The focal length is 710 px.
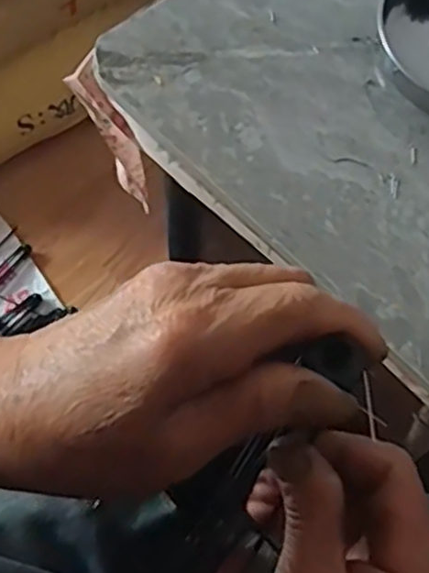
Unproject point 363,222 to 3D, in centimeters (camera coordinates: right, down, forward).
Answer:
(8.9, -3.8, 42.1)

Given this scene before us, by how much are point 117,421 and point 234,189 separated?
23.9cm

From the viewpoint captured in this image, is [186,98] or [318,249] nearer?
[318,249]

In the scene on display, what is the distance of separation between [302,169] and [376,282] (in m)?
0.086

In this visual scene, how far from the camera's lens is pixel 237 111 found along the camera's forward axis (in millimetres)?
454

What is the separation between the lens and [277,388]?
0.227 metres

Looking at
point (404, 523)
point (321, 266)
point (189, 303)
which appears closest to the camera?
point (189, 303)

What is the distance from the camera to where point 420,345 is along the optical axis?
0.386 metres

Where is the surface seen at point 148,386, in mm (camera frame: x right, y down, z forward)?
(-19, 29, 212)

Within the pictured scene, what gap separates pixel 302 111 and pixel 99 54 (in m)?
0.139

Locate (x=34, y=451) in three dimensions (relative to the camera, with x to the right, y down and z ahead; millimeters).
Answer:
(-54, 50, 221)

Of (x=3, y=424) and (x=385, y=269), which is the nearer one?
(x=3, y=424)

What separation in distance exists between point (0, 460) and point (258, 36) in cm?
35.8

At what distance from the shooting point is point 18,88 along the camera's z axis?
126.9 centimetres

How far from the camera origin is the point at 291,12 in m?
0.494

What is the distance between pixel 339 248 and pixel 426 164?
85 millimetres

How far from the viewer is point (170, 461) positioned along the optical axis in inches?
8.92

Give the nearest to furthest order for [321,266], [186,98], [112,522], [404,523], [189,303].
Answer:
1. [189,303]
2. [404,523]
3. [321,266]
4. [186,98]
5. [112,522]

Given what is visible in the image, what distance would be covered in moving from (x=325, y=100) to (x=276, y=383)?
11.17 inches

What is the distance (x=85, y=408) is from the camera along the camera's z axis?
0.710 feet

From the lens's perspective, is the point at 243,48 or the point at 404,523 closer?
the point at 404,523

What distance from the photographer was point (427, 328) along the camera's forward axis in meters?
0.390

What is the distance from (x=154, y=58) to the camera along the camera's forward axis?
472 millimetres
